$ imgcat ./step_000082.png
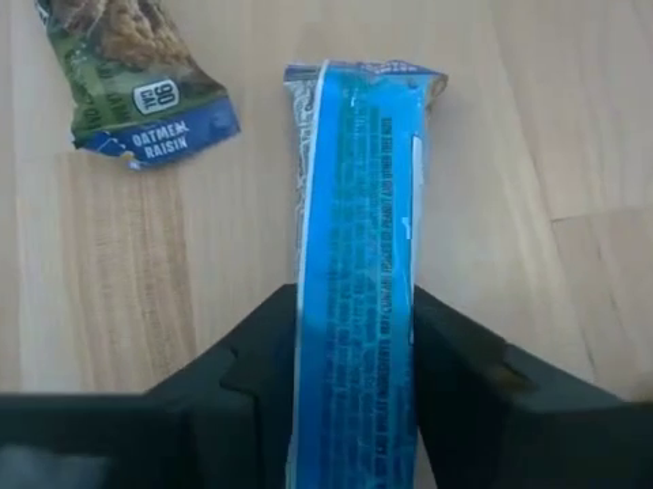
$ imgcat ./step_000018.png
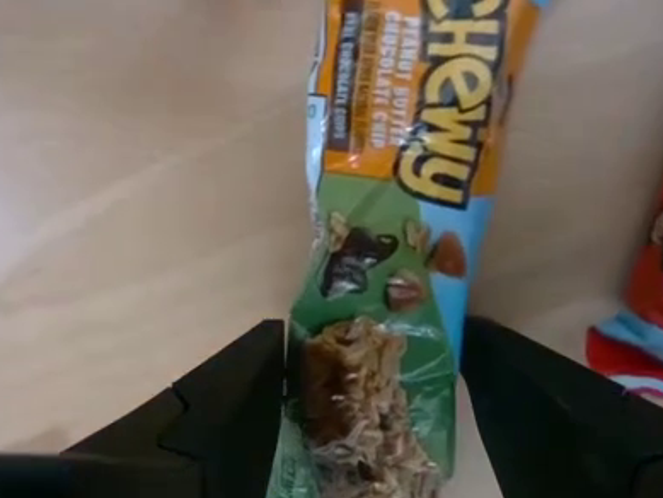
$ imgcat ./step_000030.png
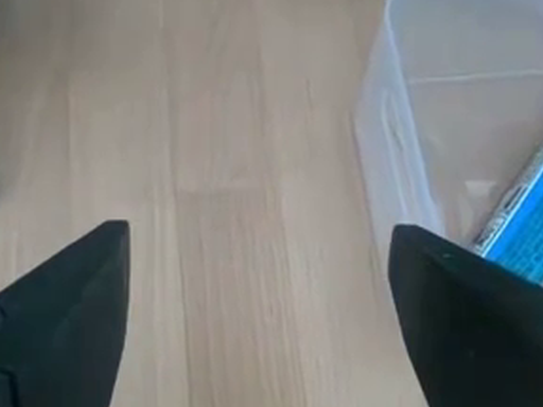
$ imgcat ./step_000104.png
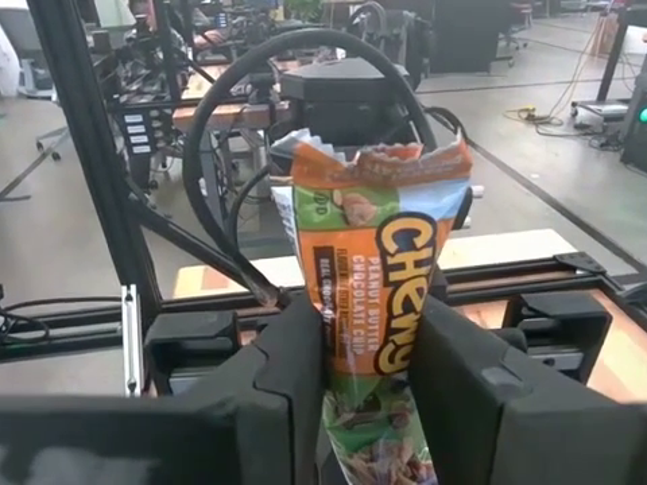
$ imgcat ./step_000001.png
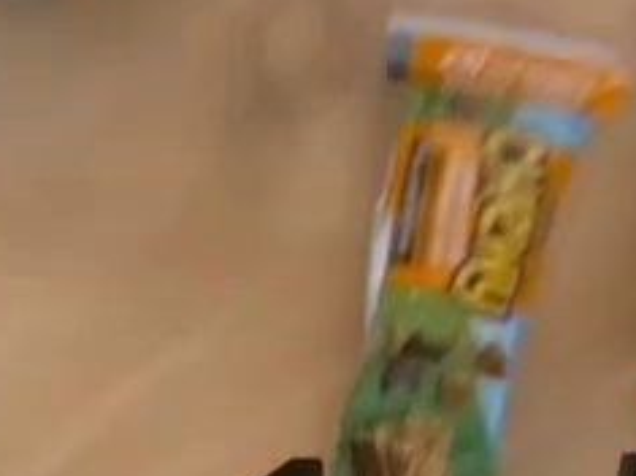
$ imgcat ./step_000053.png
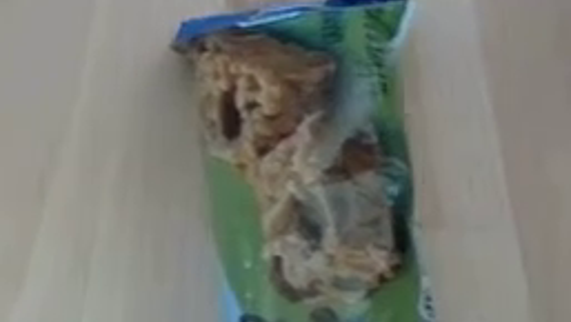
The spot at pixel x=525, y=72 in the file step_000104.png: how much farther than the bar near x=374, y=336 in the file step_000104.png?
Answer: 513.6 cm
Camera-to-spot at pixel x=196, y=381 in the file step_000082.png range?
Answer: 6.3 cm
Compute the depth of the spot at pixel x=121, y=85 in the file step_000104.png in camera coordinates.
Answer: 185.4 cm
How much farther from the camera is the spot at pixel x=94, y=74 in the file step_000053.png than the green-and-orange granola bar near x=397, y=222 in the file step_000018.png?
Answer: 3.1 cm
